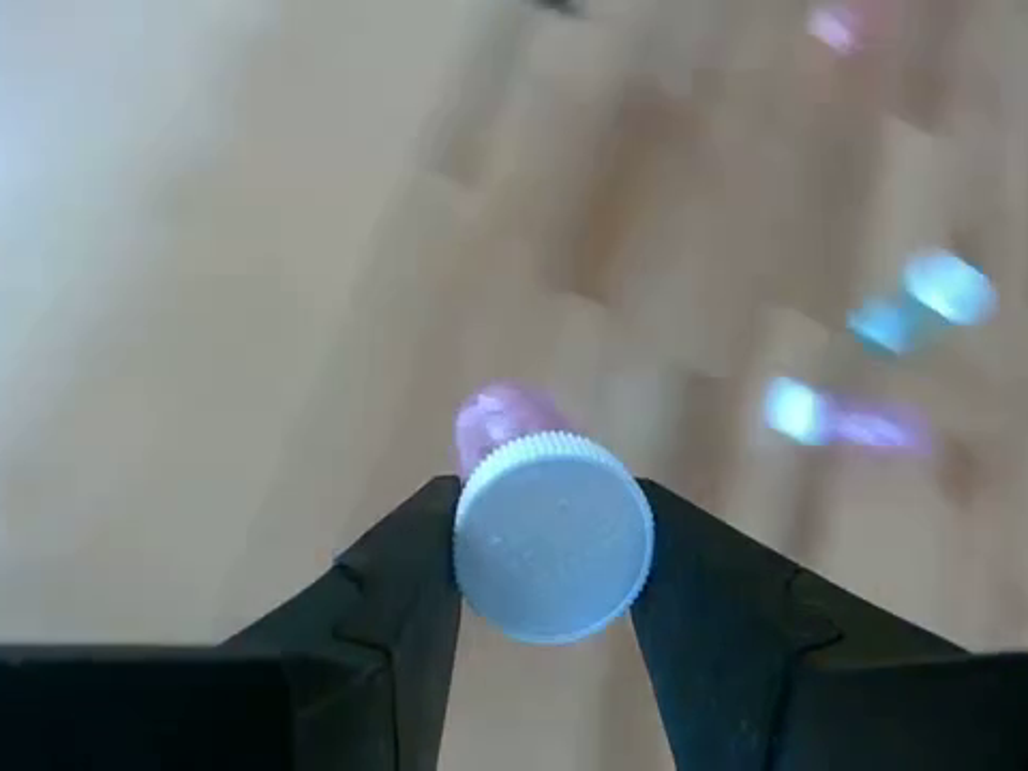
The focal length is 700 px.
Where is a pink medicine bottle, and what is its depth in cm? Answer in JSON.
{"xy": [540, 525], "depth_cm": 8.9}
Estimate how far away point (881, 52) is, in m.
0.421
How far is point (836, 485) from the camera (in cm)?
34.1
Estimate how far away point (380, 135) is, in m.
0.389
